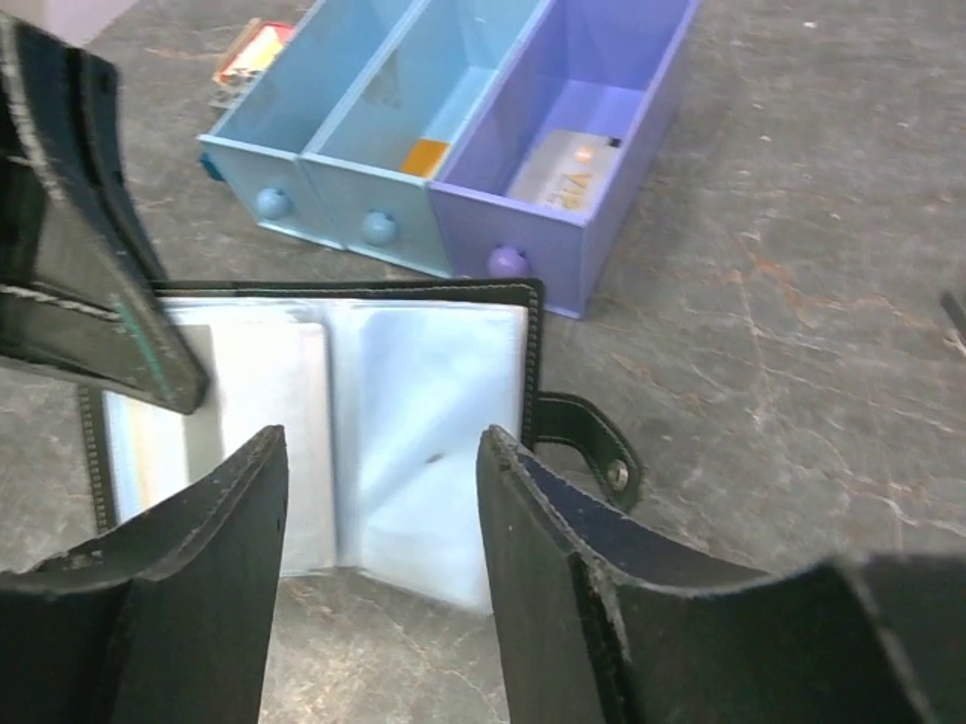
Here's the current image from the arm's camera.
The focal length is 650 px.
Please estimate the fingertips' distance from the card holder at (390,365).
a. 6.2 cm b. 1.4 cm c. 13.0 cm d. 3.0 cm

a.

